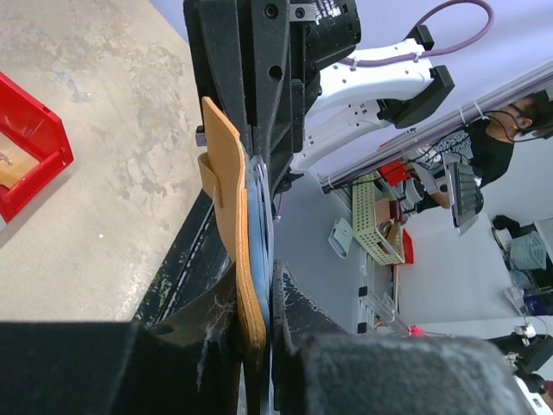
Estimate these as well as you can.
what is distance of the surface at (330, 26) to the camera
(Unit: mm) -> About 270 mm
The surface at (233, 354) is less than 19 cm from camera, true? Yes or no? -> Yes
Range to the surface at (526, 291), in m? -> About 2.587 m
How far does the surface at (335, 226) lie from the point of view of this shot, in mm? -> About 972 mm
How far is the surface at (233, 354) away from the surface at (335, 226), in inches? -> About 35.2 in
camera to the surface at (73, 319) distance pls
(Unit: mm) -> About 405 mm
